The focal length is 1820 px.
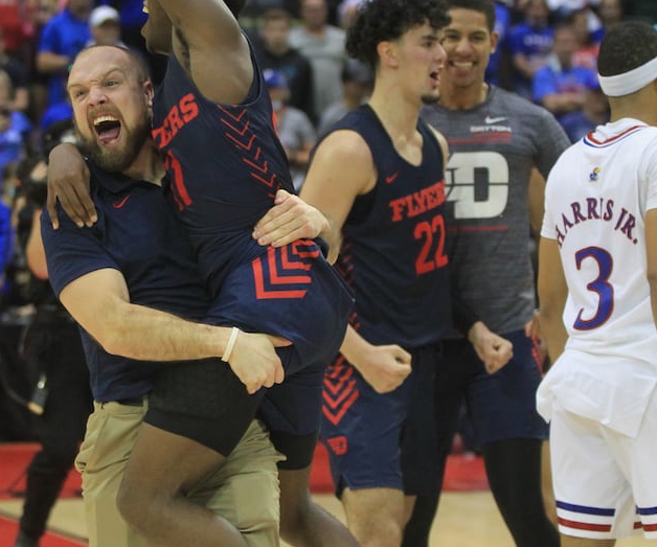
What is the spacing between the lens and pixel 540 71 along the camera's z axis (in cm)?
1492

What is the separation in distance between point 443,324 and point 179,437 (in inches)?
70.6

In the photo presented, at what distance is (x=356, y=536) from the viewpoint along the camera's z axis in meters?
5.60

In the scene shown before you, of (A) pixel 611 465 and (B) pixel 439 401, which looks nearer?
(A) pixel 611 465

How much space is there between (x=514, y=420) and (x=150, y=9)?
2085mm

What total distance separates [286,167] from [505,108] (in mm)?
1976

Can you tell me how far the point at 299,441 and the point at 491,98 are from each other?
6.68 ft

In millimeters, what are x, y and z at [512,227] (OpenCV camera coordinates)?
(630, -158, 6238)

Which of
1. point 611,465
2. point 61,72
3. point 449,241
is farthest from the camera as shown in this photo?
point 61,72

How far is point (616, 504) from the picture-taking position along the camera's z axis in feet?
16.4

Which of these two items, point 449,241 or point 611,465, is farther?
point 449,241

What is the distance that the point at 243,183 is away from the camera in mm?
4387

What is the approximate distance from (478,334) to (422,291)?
0.25 metres

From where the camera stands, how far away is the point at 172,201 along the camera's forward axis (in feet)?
14.7

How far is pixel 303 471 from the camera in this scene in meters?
4.86

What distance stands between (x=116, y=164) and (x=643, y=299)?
151cm

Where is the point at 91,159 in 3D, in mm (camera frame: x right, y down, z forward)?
(-583, -281, 4521)

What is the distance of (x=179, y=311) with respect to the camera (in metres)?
4.45

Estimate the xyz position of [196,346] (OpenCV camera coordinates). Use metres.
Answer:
(-0.30, 0.17, 4.20)

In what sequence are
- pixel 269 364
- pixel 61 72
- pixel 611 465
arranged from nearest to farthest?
pixel 269 364 < pixel 611 465 < pixel 61 72

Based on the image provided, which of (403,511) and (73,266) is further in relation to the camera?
(403,511)

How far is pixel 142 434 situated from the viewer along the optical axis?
434 cm

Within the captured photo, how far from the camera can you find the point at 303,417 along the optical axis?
15.5ft
